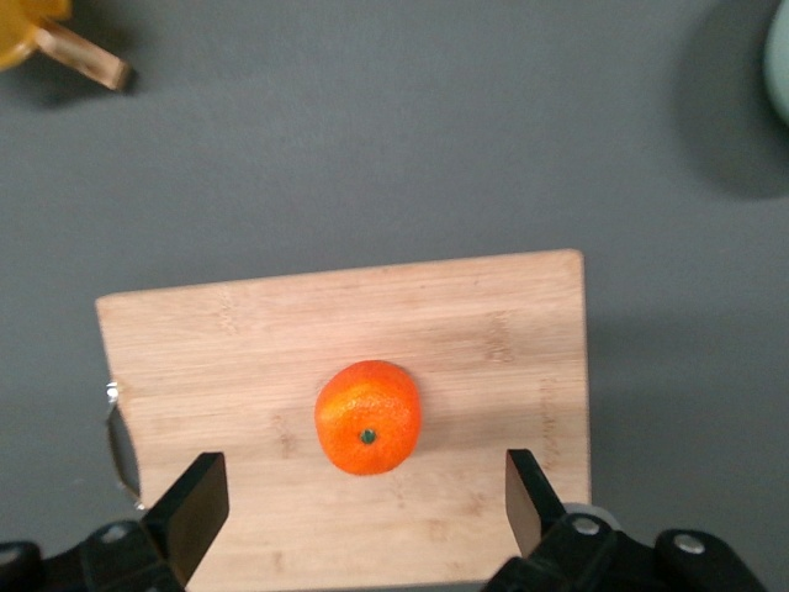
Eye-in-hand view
The orange at pixel (367, 417) has a width of 65 mm.
Taking depth into account, the board at pixel (493, 333) and the orange at pixel (367, 417) are 102 mm apart.
In this image, the depth of the orange at pixel (367, 417) is roughly 279 mm.
